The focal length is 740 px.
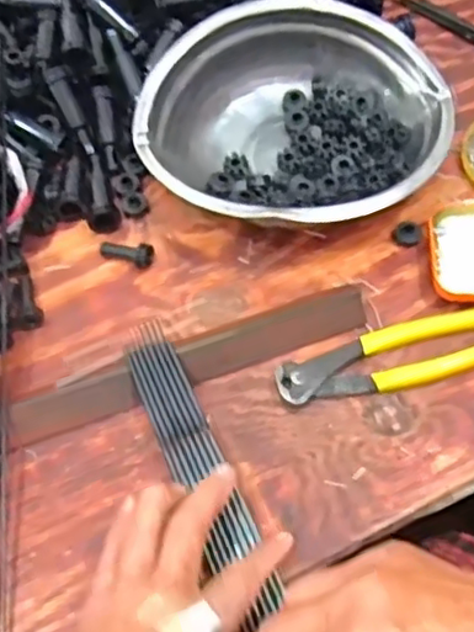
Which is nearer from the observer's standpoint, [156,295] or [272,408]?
[272,408]

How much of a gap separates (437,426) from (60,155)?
13.51 inches

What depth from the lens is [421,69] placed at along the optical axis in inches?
20.90

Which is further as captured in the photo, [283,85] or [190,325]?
[283,85]

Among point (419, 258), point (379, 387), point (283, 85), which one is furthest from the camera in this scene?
point (283, 85)

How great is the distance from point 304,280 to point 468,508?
68.8 centimetres

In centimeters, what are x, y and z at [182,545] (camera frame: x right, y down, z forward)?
(-2.8, 11.8, 38.5)

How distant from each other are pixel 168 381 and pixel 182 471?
0.189 feet

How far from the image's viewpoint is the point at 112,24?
1.945 ft

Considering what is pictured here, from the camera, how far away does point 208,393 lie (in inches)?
19.01

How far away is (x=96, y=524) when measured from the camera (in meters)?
0.451

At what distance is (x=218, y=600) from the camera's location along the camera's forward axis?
37.1cm

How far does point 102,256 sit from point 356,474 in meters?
0.239

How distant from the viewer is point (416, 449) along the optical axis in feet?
1.498

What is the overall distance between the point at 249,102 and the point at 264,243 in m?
0.130

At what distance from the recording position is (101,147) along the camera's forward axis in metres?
0.572

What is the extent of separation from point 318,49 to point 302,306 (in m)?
0.219

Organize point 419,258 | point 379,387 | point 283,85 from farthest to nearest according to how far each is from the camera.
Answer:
point 283,85
point 419,258
point 379,387

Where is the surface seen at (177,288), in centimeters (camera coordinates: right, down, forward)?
(-4.2, -1.9, 52.4)

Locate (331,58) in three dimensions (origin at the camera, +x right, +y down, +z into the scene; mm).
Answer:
(77, -208, 586)

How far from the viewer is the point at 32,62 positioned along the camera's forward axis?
58.9 centimetres

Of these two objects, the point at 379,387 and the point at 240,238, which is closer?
the point at 379,387

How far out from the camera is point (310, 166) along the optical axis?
552mm
